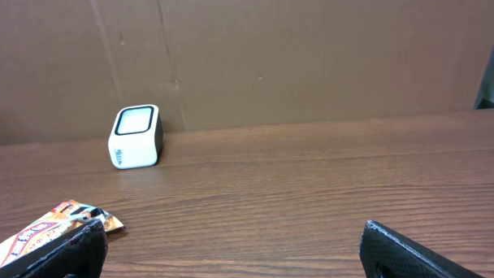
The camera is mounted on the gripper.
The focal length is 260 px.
How far does the snack packet sit from the gripper fingertips (inches)?
Answer: Around 13.3 inches, I'd say.
